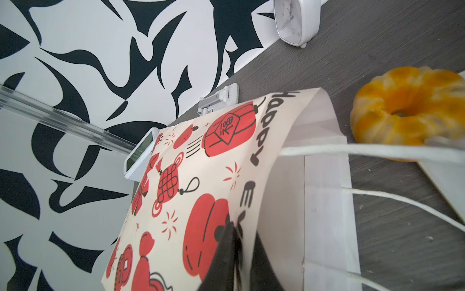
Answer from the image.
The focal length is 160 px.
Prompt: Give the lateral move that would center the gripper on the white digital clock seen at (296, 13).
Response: Something like 11.0 centimetres to the right.

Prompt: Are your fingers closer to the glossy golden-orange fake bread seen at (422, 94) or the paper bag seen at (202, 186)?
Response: The paper bag.

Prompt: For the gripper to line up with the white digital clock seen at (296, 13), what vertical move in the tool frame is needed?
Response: Nudge it 14.6 centimetres up.

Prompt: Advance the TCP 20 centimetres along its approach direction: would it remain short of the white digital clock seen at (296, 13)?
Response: Yes

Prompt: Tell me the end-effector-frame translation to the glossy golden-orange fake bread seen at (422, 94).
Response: Shift 17.8 centimetres to the right, 5.4 centimetres up and 9.3 centimetres forward.

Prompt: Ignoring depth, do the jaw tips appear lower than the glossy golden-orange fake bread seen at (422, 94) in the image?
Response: Yes.

